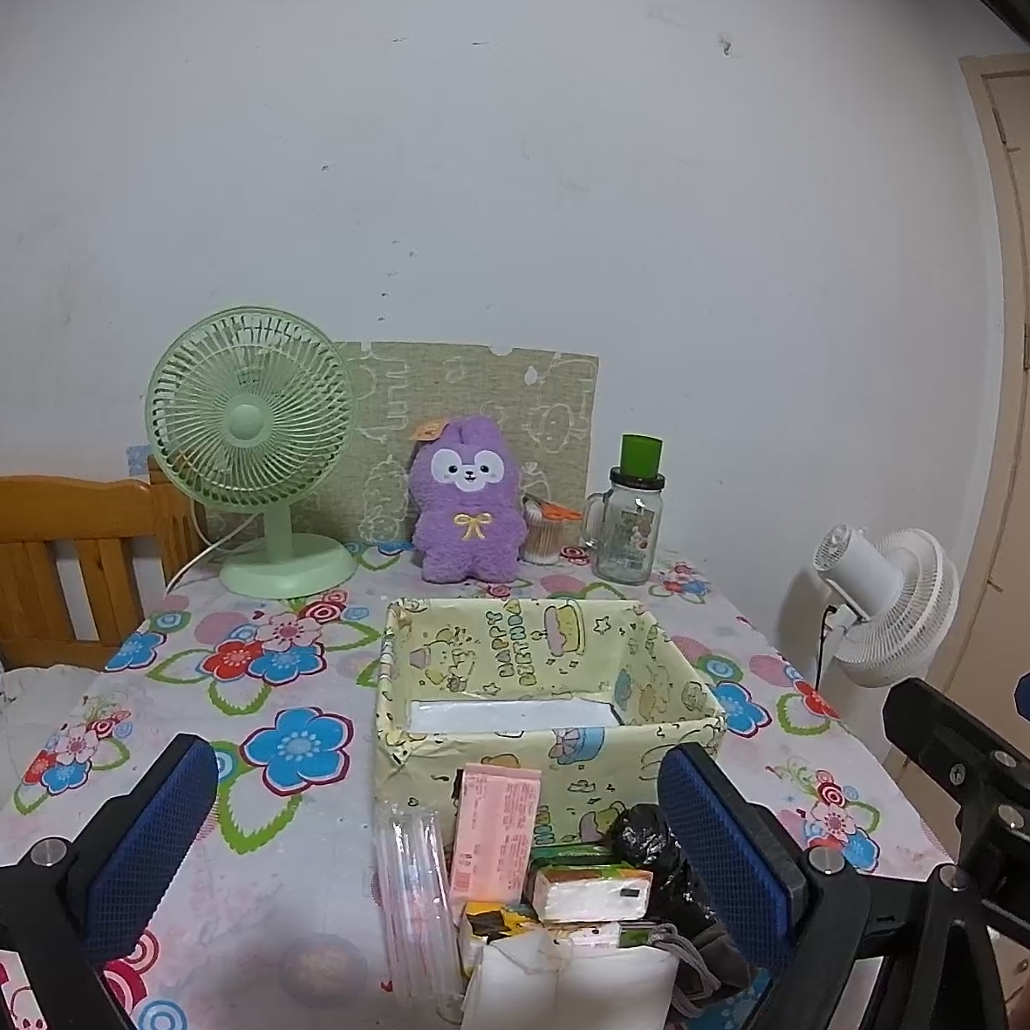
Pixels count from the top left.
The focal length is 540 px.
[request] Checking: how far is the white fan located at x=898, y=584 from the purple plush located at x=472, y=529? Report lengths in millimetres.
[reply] Approximately 717 millimetres.
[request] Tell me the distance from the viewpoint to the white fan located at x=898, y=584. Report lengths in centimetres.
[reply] Approximately 64 centimetres.
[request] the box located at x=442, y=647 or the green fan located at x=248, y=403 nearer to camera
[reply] The box.
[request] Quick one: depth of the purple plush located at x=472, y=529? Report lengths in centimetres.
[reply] Approximately 64 centimetres.
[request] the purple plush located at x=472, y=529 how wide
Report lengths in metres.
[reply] Approximately 0.13 metres.
